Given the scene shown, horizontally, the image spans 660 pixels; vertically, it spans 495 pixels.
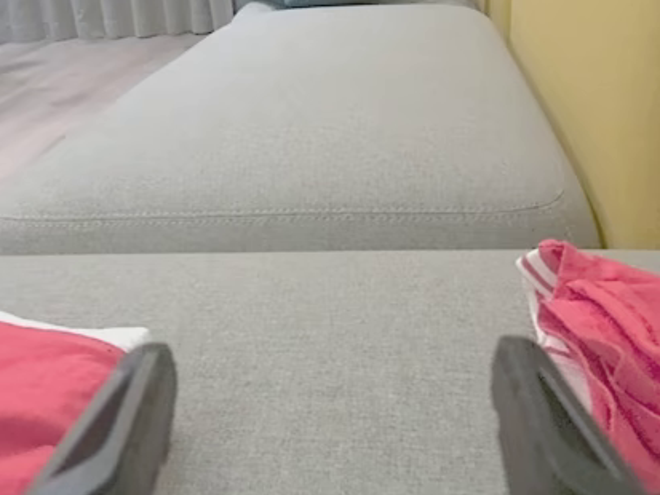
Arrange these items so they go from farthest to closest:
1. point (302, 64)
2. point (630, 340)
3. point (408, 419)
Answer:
point (302, 64)
point (408, 419)
point (630, 340)

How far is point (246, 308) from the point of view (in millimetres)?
397

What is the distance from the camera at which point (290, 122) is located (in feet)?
2.573

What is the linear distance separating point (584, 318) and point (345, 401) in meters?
0.096

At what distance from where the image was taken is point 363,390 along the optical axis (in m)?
0.318

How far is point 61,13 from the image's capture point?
3.908 m

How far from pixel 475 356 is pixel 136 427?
0.869 feet

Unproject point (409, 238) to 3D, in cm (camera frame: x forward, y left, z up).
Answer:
(64.5, -6.5, 0.7)

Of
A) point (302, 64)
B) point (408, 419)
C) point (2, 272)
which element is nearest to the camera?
point (408, 419)

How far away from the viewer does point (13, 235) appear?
68.9 centimetres

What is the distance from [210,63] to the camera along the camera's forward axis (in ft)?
3.652

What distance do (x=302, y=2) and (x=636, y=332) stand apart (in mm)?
1515

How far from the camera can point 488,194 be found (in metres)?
0.659

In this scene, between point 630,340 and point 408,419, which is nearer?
point 630,340

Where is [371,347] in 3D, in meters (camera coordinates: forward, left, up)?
(0.349, -0.018, -0.045)

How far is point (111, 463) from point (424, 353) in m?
0.271

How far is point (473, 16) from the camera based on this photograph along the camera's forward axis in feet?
4.816

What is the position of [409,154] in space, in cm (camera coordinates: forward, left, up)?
(71.0, -7.1, 8.2)

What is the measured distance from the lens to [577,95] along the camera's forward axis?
80.4 cm

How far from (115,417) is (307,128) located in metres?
0.687

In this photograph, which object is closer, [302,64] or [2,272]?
[2,272]

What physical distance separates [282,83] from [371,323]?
0.621 metres

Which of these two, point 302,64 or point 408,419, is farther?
point 302,64
